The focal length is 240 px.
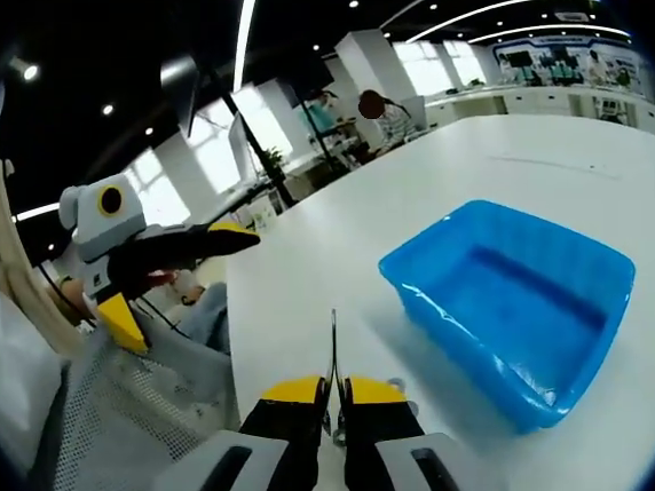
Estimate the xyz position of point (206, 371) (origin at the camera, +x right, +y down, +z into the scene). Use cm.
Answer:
(-13.8, 14.1, 22.2)

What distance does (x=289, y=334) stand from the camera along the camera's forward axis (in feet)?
0.811

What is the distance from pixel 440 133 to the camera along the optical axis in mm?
777

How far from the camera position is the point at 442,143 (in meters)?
0.632

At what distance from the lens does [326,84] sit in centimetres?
152.6

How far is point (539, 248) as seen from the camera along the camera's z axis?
0.135 metres

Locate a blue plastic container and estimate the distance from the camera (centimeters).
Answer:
[512, 293], 15.1 centimeters

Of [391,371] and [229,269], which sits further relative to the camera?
[229,269]

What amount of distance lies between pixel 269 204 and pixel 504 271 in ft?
1.899

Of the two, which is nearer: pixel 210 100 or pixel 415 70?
pixel 210 100

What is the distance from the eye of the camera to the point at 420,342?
167mm

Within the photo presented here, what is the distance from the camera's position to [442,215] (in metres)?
0.303

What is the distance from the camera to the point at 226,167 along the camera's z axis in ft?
12.640

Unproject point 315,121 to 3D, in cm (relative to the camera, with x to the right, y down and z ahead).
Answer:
(-9.9, -99.5, 175.8)

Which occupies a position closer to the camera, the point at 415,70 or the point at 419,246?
the point at 419,246

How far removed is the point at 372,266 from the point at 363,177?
423 millimetres

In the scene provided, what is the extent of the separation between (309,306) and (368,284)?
0.240ft

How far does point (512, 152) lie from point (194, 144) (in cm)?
449.1
